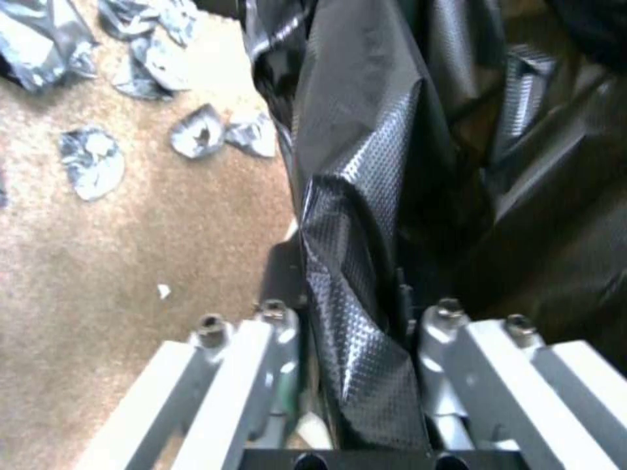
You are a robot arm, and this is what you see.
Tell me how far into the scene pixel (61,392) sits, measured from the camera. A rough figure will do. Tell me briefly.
Relative to the camera, pixel (61,392) sits at a depth of 26 centimetres.

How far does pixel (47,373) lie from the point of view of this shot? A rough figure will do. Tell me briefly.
From the lens, pixel (47,373) is about 26 centimetres away.

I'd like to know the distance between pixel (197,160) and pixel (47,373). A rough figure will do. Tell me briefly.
The distance from pixel (197,160) to pixel (47,373) is 20 centimetres.

